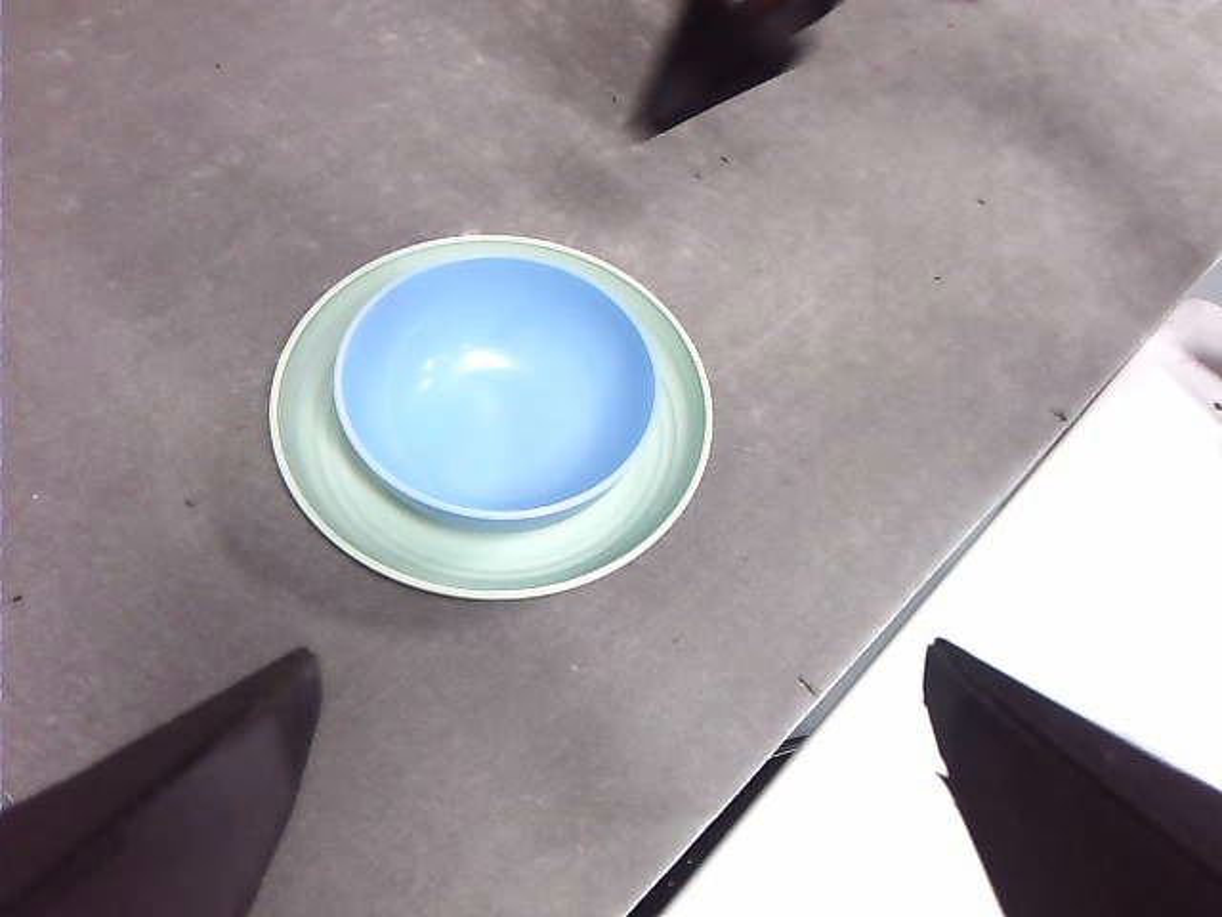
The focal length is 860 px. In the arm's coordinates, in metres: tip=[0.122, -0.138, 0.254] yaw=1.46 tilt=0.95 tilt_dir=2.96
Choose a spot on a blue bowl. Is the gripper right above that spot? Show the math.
Blue bowl: pixel (493, 377)
Where the gripper would land: (568, 899)
Offset right in the picture ≈ -0.044 m
Offset up in the picture ≈ 0.226 m
Picture right, in the arm's axes = (cos(yaw), sin(yaw)) = (cos(1.46), sin(1.46)) = (0.111, 0.994)
Picture up, in the arm's axes = (-sin(yaw), cos(yaw)) = (-0.994, 0.111)
Move = offset right × picture right + offset up × picture up = -0.044 × (0.111, 0.994) + 0.226 × (-0.994, 0.111) = (-0.230, -0.019) m
Target = tip + move = (0.122, -0.138) + (-0.230, -0.019) = (-0.108, -0.157) m
Length of the move = √((-0.230)² + (-0.019)²) = 0.231 m
Lined up (within 0.02 m)? 0.231 ≥ 0.02, so no
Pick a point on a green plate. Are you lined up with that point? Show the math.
Green plate: pixel (422, 553)
Where the gripper would land: (568, 899)
Offset right in the picture ≈ -0.066 m
Offset up in the picture ≈ 0.127 m
Picture right, in the arm's axes = (cos(yaw), sin(yaw)) = (cos(1.46), sin(1.46)) = (0.111, 0.994)
Picture up, in the arm's axes = (-sin(yaw), cos(yaw)) = (-0.994, 0.111)
Move = offset right × picture right + offset up × picture up = -0.066 × (0.111, 0.994) + 0.127 × (-0.994, 0.111) = (-0.134, -0.052) m
Target = tip + move = (0.122, -0.138) + (-0.134, -0.052) = (-0.012, -0.190) m
Length of the move = √((-0.134)² + (-0.052)²) = 0.144 m
Lined up (within 0.02 m)? 0.144 ≥ 0.02, so no
